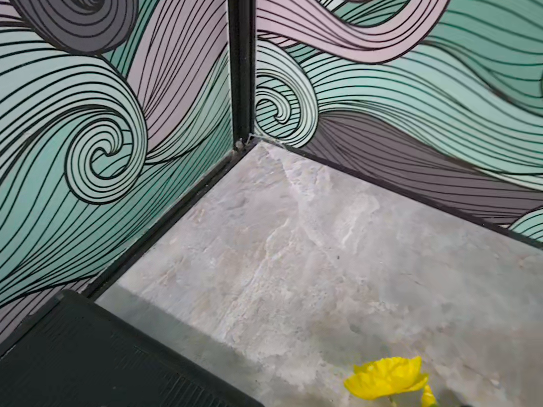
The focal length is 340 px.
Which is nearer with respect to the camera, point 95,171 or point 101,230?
point 95,171

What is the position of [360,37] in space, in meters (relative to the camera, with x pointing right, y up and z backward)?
(0.119, 0.204, -0.459)

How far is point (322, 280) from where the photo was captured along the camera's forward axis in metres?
0.392

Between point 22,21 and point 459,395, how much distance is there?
18.91 inches

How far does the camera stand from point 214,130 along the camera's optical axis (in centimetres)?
56.8

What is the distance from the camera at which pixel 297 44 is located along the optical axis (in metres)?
0.508

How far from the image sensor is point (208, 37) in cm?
48.2

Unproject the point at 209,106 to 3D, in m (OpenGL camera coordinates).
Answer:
(-0.095, 0.138, -0.534)

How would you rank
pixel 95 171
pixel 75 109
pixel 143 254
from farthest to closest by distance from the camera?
1. pixel 143 254
2. pixel 95 171
3. pixel 75 109

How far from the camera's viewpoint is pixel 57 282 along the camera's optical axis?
38.3 cm

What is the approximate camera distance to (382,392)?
24.6cm

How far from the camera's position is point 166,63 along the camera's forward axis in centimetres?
42.8

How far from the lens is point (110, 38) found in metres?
0.350

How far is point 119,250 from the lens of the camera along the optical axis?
0.454 metres

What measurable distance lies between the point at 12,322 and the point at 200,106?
339mm

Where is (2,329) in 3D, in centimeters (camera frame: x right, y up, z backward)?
(-26.8, -11.9, -33.7)

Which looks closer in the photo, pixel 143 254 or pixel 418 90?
pixel 143 254

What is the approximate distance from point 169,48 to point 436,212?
40.9 centimetres

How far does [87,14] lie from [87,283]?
0.280 m

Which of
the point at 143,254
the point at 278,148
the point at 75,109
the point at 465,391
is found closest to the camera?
the point at 465,391

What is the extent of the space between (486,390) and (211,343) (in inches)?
10.67

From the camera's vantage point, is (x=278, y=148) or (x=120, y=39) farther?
(x=278, y=148)

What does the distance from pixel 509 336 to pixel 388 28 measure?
0.369 m
